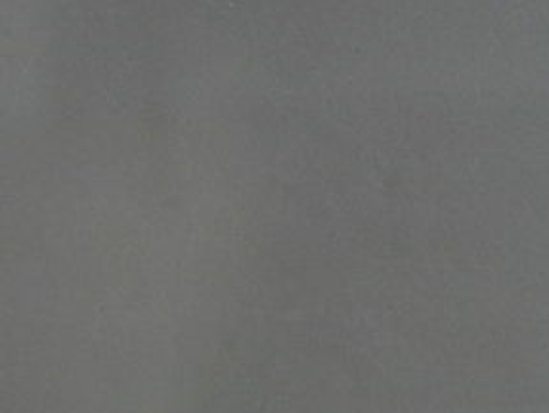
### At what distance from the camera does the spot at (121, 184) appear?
roughly 341 mm

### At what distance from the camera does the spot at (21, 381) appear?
roughly 354 mm

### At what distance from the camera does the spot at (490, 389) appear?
roughly 314 mm

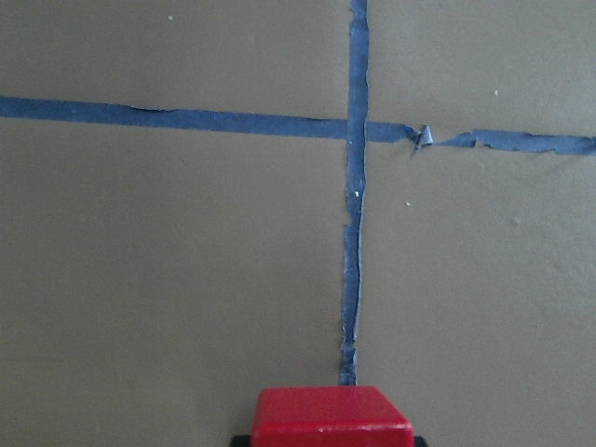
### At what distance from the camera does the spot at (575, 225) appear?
roughly 217 mm

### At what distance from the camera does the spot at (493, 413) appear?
roughly 203 mm

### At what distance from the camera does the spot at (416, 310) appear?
roughly 206 mm

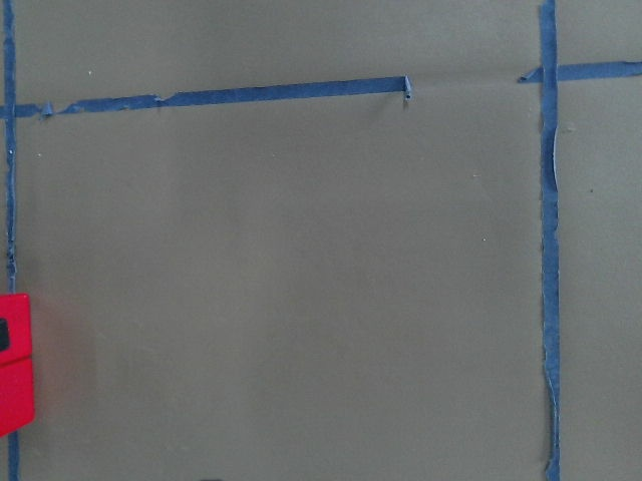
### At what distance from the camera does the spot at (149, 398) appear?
roughly 344 mm

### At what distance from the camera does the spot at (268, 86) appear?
roughly 330 mm

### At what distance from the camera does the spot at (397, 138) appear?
roughly 315 mm

